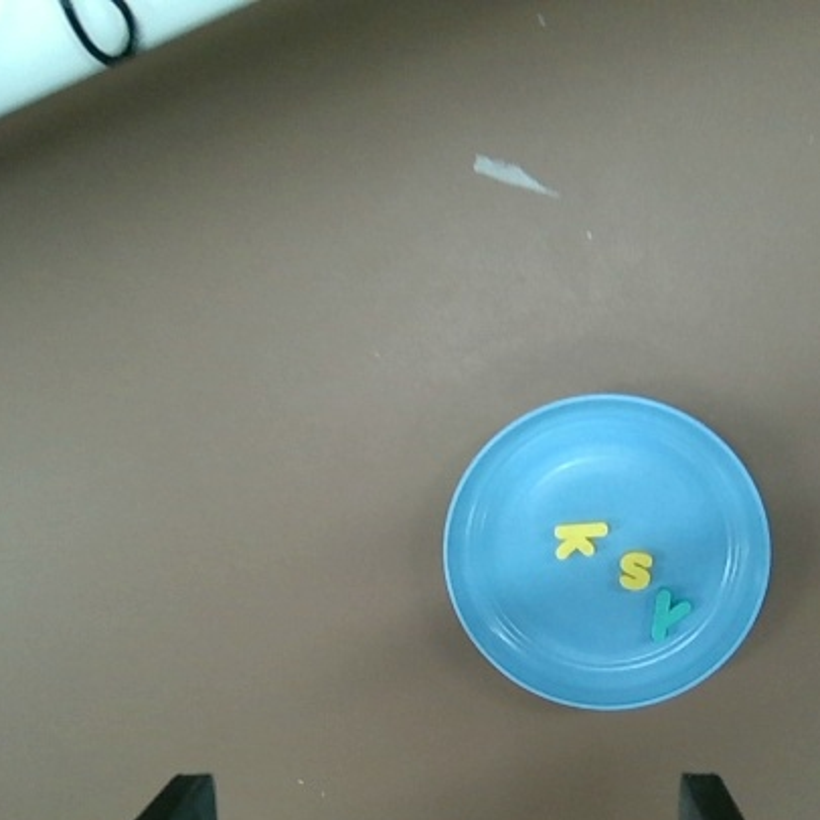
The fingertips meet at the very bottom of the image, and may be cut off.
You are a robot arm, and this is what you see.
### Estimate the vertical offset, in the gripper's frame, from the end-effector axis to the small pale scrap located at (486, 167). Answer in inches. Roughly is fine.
It's 9 in up in the gripper's frame.

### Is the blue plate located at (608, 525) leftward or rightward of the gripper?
Going by the photo, right.

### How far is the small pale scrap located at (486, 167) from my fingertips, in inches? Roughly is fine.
Close to 16 in.

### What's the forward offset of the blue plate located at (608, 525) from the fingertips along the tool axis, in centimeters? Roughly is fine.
Something like 33 cm.

